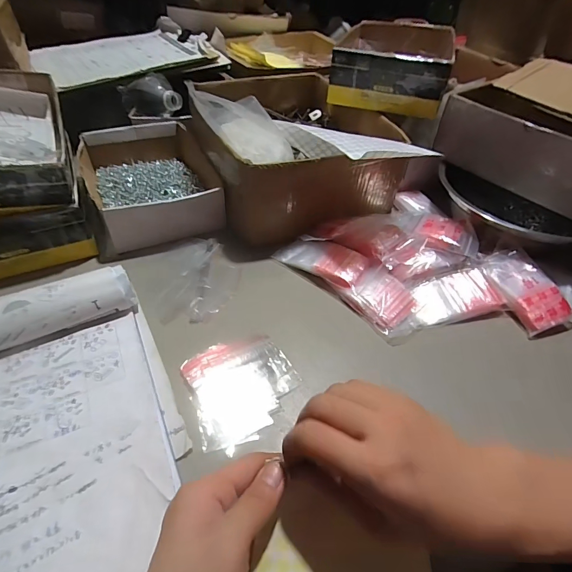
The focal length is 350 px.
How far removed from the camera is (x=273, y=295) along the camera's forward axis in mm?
429

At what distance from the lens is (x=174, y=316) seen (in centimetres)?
40.3

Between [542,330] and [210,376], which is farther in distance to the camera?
[542,330]

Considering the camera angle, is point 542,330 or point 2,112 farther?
point 2,112

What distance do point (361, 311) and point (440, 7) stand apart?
1433 millimetres

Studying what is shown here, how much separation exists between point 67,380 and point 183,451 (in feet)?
0.44

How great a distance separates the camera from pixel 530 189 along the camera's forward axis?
50.0 cm

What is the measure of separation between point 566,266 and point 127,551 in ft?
2.12

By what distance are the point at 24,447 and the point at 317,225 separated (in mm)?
416

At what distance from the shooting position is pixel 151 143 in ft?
2.08

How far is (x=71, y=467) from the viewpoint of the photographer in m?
0.28

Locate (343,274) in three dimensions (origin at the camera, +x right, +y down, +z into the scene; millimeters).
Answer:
(69, -13, 428)

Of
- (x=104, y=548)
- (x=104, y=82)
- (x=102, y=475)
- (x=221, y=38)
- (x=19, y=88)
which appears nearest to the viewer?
(x=104, y=548)

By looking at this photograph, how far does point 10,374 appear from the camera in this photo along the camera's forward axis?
0.34 meters

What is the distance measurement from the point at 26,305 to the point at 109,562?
0.24 meters

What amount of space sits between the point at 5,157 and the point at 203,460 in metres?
0.45

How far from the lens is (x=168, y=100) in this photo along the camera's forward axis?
616 millimetres

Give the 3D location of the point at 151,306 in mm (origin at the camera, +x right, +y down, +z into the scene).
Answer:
(-153, 24, 404)

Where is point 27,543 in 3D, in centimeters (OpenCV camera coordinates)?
(-18.3, 18.1, 25.0)

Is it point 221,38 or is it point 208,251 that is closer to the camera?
point 208,251

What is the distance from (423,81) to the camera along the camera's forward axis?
0.52 meters

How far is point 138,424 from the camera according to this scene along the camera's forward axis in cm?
31.0

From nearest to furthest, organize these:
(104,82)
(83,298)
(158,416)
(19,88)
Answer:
1. (158,416)
2. (83,298)
3. (19,88)
4. (104,82)
